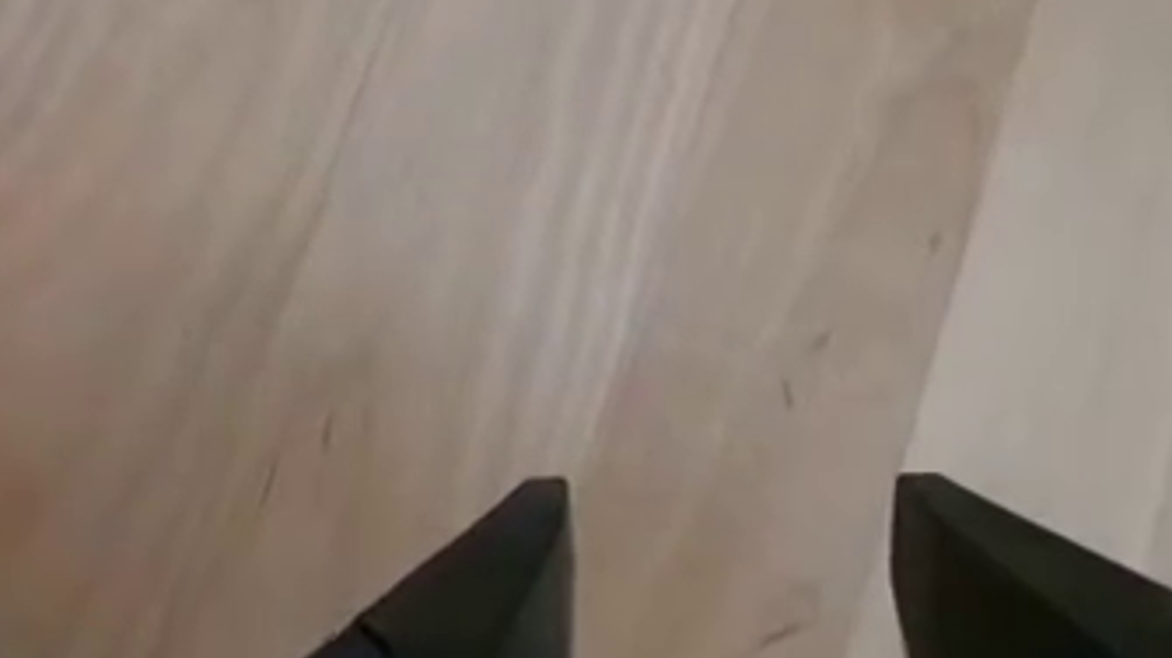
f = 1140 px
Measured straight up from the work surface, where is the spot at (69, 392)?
Approximately 0.0 cm.
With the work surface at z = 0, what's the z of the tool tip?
Approximately 5.4 cm.
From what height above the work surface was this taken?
Approximately 15.8 cm.
